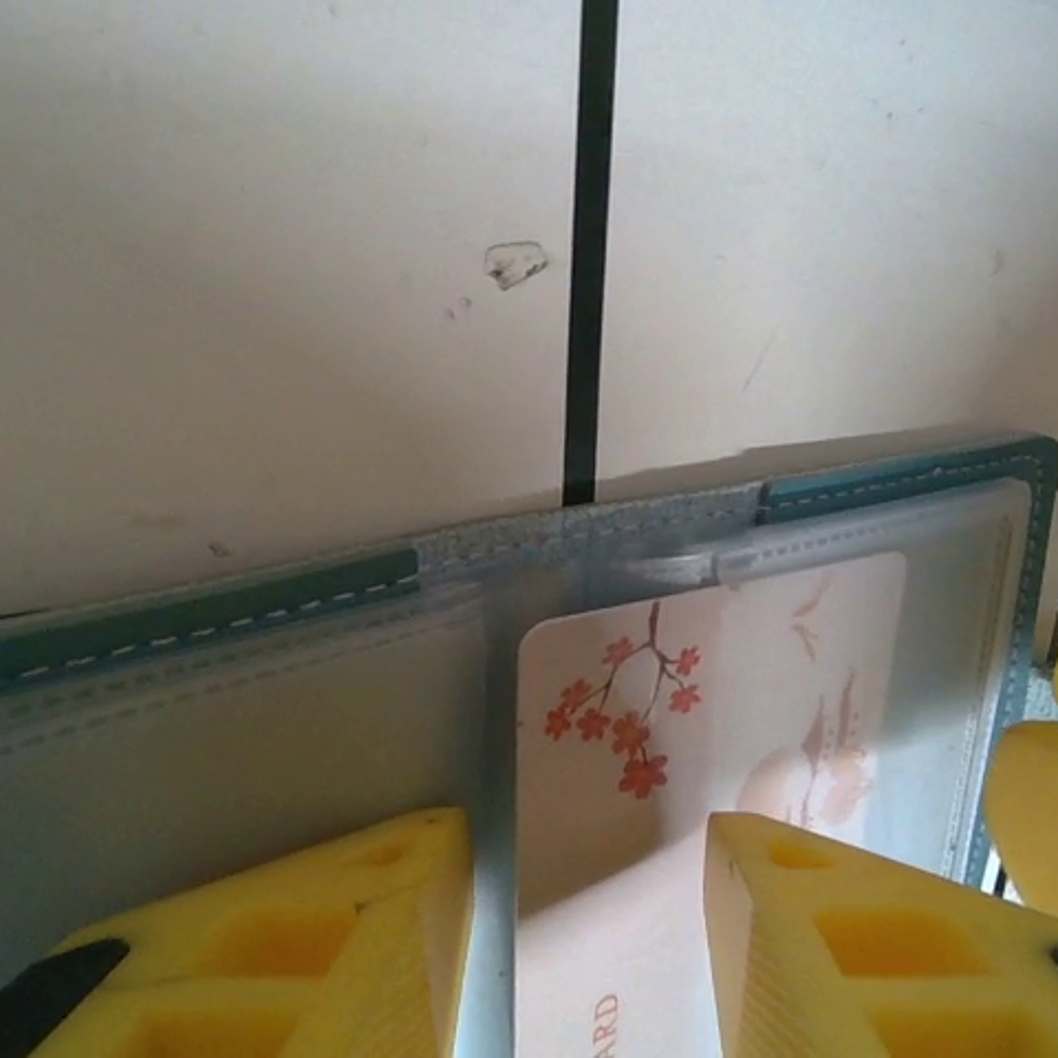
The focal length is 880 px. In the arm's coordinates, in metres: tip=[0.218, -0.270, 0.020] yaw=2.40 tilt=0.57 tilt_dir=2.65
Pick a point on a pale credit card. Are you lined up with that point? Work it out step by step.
Pale credit card: at (724, 715)
Going straight down, the gripper lands at: (553, 814)
Offset right in the image ≈ 0.025 m
Offset up in the image ≈ 0.005 m
Image right, in the arm's axes = (cos(yaw), sin(yaw)) = (cos(2.40), sin(2.40)) = (-0.737, 0.675)
Image up, in the arm's axes = (-sin(yaw), cos(yaw)) = (-0.675, -0.737)
Move = offset right * image right + offset up * image up = 0.025 * (-0.737, 0.675) + 0.005 * (-0.675, -0.737) = (-0.022, 0.013) m
Goal = tip + move = (0.218, -0.270) + (-0.022, 0.013) = (0.196, -0.257) m
Distance to move = sqrt((-0.022)^2 + 0.013^2) = 0.026 m
Lined up (within 0.02 m)? 0.026 >= 0.02, so no
